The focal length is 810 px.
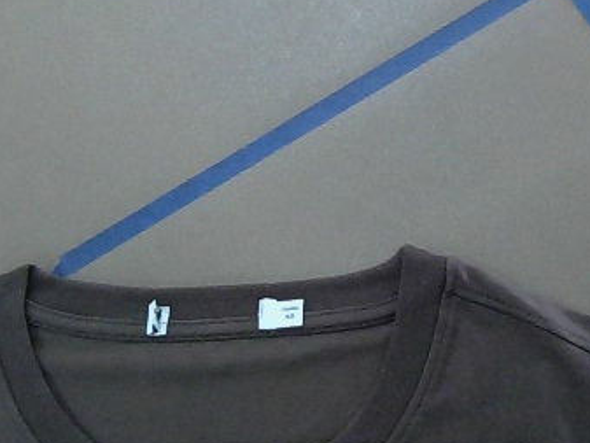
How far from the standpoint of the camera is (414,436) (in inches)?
12.35

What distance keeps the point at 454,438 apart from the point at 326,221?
105 mm

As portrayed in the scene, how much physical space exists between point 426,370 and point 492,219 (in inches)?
2.70

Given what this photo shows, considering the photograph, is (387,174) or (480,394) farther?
(387,174)

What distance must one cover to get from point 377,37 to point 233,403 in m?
0.173

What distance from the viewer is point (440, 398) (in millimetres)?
316

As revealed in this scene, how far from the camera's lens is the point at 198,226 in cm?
35.8

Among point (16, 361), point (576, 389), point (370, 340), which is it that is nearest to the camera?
point (576, 389)

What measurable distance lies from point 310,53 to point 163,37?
0.071 meters

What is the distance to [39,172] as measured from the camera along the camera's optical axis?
38.1 cm

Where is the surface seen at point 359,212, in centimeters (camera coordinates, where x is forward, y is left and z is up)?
(34.5, -2.8, 0.4)

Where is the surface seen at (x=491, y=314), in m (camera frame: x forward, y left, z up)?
(0.320, -0.079, -0.037)

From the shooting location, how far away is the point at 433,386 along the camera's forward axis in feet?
1.042

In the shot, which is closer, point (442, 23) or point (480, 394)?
point (480, 394)

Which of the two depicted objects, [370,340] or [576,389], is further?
[370,340]

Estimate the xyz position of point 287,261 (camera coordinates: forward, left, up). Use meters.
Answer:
(0.345, 0.003, -0.017)

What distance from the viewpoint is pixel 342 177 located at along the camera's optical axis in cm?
35.1

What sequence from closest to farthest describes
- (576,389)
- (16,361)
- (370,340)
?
(576,389), (370,340), (16,361)

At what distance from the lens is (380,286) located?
0.333 meters

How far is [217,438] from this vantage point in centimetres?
32.8

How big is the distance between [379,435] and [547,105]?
15.5 cm

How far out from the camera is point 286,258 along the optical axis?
13.62 inches

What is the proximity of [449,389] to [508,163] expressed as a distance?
0.098 meters
